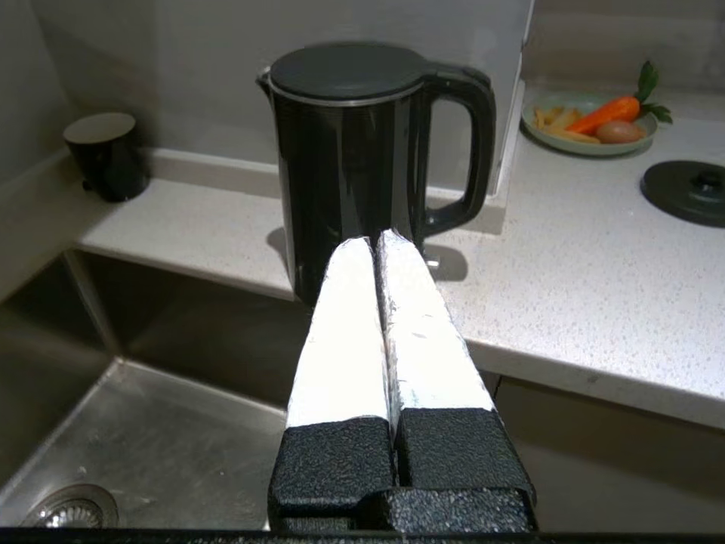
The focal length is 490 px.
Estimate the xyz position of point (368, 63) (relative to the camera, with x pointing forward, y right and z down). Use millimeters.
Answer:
(408, 3, -171)

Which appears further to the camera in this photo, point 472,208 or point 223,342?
point 223,342

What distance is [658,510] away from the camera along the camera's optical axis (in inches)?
23.27

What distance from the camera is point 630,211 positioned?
2.120 ft

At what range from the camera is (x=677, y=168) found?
2.255ft

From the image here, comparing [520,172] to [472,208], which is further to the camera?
[520,172]

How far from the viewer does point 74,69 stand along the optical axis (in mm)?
635

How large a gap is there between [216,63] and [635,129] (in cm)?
58.7

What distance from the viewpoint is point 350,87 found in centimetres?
37.0

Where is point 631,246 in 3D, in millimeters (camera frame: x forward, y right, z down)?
(591, 310, -29)

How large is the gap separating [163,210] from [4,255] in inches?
7.69

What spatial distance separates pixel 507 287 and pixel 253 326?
292mm

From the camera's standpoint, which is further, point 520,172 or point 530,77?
point 530,77

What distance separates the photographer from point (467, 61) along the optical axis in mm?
499

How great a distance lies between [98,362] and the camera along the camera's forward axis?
0.680 meters

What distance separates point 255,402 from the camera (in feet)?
2.189

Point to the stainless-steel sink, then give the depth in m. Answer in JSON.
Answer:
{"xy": [94, 446], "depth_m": 0.614}

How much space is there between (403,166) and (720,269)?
393mm
